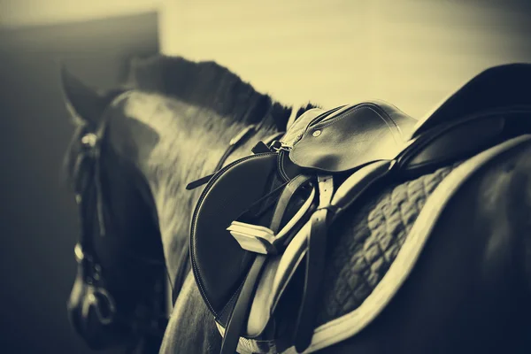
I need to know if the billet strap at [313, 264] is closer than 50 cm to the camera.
Nope.
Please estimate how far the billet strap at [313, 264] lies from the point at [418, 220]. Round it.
20 cm.
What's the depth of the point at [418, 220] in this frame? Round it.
127 cm.
